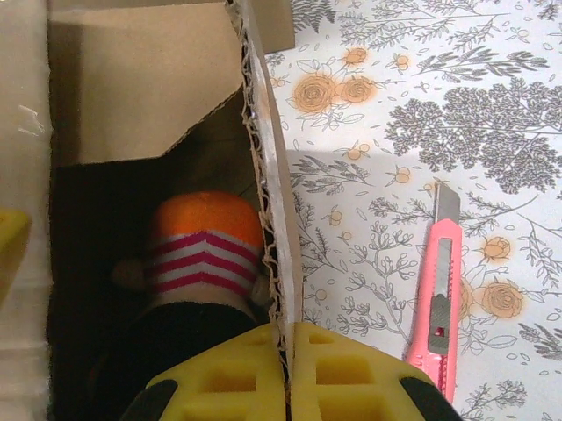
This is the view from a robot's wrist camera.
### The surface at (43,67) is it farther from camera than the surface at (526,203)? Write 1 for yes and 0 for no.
0

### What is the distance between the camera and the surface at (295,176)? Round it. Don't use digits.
thirty-two centimetres

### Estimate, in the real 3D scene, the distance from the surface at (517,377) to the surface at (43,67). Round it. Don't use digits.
thirty-three centimetres

